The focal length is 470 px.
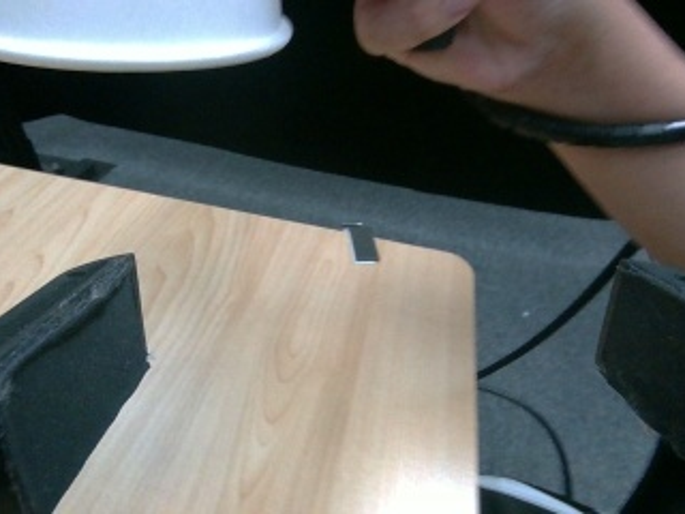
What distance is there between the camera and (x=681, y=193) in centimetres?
21.8

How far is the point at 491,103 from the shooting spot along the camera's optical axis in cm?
21.9

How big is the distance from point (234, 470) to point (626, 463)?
3.443ft

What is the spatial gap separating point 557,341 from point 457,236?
16.85 inches

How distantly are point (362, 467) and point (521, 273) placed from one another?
4.014 feet

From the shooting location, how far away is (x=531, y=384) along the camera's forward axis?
1.119m

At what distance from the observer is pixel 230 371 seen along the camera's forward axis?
30.9 centimetres

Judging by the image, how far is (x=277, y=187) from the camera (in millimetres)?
1578

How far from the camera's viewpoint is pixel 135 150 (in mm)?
1678

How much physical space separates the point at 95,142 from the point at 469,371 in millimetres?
1770

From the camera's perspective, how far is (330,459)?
0.272m

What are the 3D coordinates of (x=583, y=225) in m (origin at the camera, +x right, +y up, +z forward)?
(0.808, 0.104, 1.581)

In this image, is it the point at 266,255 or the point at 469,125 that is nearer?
the point at 266,255

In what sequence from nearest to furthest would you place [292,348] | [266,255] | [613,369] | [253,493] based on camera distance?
1. [613,369]
2. [253,493]
3. [292,348]
4. [266,255]

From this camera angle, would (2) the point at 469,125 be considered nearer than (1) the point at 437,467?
No

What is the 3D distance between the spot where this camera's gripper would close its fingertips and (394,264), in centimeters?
29.7

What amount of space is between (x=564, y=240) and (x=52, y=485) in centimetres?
163.6

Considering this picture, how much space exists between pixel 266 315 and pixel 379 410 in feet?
0.360

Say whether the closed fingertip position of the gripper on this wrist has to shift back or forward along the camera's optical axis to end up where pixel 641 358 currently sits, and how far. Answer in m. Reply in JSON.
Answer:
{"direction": "back", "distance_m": 0.033}

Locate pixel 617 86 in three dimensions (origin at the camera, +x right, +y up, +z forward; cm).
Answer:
(11.8, 7.3, 20.1)

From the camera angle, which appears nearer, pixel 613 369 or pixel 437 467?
pixel 613 369

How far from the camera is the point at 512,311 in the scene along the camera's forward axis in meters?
1.262

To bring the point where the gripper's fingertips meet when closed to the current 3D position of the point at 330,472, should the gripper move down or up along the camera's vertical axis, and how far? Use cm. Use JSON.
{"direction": "down", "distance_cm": 11.6}

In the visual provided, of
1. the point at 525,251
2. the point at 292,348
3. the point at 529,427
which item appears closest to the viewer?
the point at 292,348

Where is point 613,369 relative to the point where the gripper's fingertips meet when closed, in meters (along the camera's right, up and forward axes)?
(0.044, -0.013, -0.027)

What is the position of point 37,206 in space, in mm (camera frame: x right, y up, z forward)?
(-281, 46, 416)

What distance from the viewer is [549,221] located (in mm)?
1585
